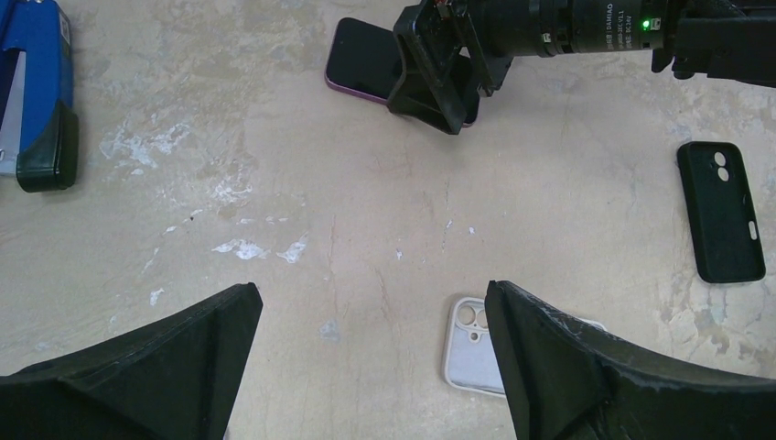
does the gripper need to shift right to line up with the black phone case at pixel (720, 206) Yes
What's the left-right separation from the fingertips to the dark phone at pixel (364, 59)? Tell me briefly. Looks like 1.9 cm left.
How far ahead along the tool axis is the dark phone at pixel (364, 59) from the TCP? Tell me briefly. 27.0 cm in the pointing direction.
Would the gripper still be short of the black phone case at pixel (720, 206) after advancing 11 cm in the direction it points? Yes
